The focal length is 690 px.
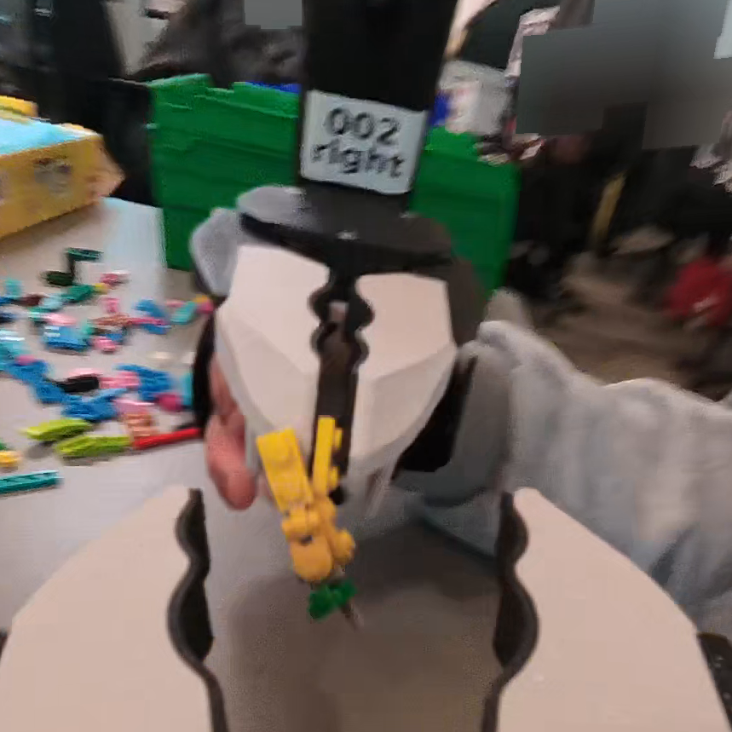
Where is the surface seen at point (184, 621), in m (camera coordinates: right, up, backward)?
(-0.025, -0.035, -0.088)

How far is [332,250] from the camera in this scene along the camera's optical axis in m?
0.231

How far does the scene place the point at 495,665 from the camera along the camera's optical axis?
0.247 meters

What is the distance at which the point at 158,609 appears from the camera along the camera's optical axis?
8.8cm

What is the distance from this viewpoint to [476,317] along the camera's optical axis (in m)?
0.206

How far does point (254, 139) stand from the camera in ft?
1.900

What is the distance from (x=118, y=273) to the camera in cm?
56.3

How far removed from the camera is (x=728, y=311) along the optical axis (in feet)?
11.926

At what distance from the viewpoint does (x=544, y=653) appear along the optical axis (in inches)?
3.20

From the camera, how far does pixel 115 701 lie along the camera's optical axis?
0.234ft
